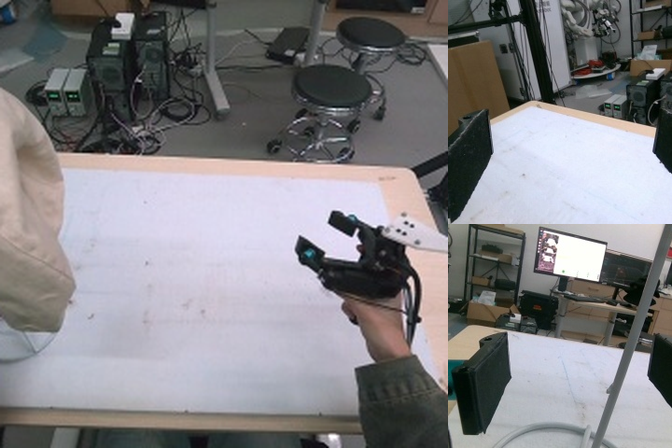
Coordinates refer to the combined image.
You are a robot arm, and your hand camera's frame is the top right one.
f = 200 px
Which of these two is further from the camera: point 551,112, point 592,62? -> Point 592,62, it's more distant.
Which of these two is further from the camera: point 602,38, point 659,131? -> Point 602,38, it's more distant.
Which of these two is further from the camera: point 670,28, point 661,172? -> Point 670,28, it's more distant.
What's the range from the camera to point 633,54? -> 313 cm.
